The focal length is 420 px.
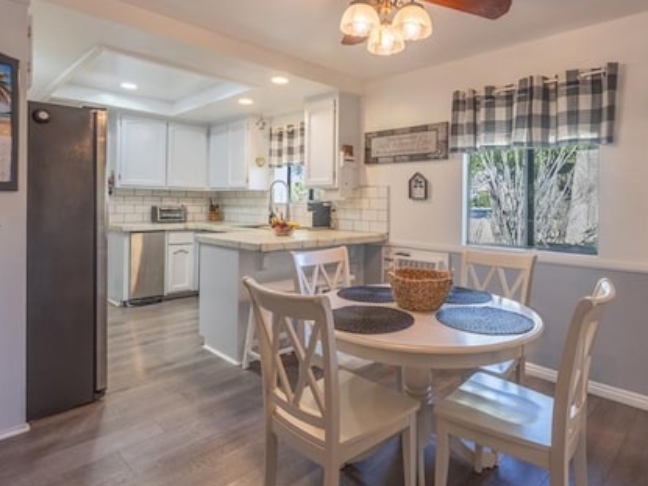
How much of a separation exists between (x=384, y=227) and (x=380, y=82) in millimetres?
1347

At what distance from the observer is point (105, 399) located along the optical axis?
2688mm

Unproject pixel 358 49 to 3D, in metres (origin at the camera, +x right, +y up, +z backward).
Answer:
(0.27, 1.45, -3.02)

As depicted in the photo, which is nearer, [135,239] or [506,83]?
[506,83]

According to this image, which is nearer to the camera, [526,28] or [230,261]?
[526,28]

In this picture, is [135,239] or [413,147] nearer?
[413,147]

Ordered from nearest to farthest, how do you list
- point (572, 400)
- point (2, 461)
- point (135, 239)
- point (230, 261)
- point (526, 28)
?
point (572, 400) < point (2, 461) < point (526, 28) < point (230, 261) < point (135, 239)

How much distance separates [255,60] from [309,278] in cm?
162

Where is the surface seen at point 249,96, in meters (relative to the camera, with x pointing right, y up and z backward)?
(-0.69, 1.40, -3.97)

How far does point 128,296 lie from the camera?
4.73 metres

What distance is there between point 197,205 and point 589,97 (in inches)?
192

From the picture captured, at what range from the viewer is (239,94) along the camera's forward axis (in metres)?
3.93

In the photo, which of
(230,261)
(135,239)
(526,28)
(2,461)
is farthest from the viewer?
(135,239)

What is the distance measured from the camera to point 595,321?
1273 mm

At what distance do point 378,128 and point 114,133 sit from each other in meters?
3.03

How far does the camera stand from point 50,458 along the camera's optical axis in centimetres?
211

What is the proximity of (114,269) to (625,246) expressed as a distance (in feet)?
15.9

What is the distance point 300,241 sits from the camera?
10.2 ft

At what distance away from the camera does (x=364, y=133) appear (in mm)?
3937

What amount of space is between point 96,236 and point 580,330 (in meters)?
2.54

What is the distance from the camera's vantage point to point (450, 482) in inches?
72.5

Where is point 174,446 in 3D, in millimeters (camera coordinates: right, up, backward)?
(-710, -975, -2185)

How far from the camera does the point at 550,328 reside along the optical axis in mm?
2764
